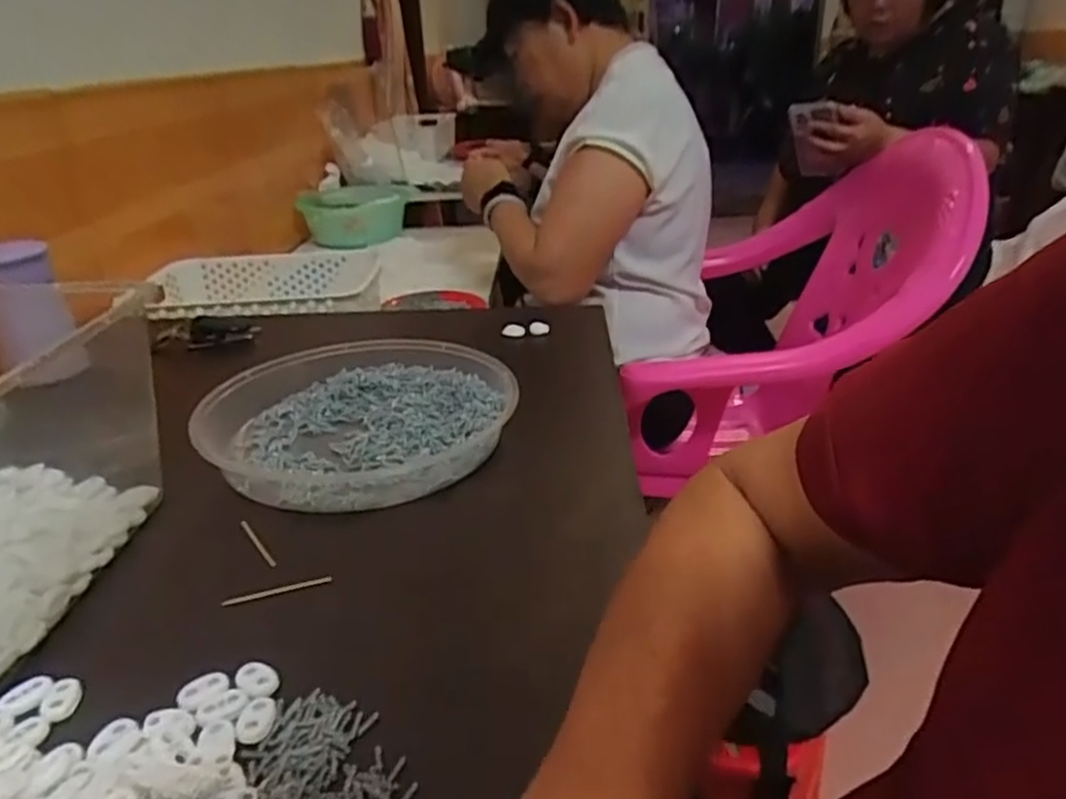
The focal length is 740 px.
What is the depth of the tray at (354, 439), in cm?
57.9
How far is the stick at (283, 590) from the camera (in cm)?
41.1
